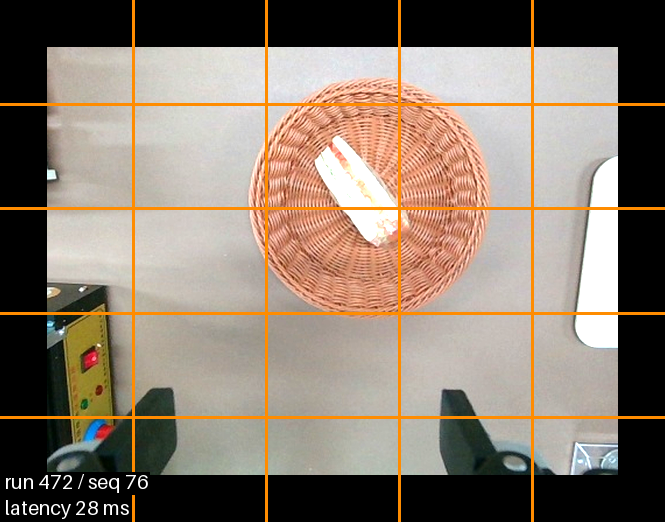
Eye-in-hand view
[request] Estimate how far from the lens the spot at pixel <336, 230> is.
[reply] Roughly 60.5 centimetres
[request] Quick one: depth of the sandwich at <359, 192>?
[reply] Roughly 50.3 centimetres
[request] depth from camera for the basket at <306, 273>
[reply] Roughly 60.1 centimetres
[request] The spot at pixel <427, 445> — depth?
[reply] Roughly 68.4 centimetres
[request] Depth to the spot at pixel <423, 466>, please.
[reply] Roughly 69.2 centimetres
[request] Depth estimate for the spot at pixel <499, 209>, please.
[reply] Roughly 60.0 centimetres
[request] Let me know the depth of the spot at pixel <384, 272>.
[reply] Roughly 61.3 centimetres
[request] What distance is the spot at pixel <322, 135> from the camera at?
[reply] Roughly 57.7 centimetres
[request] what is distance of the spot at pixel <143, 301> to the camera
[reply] Roughly 65.2 centimetres
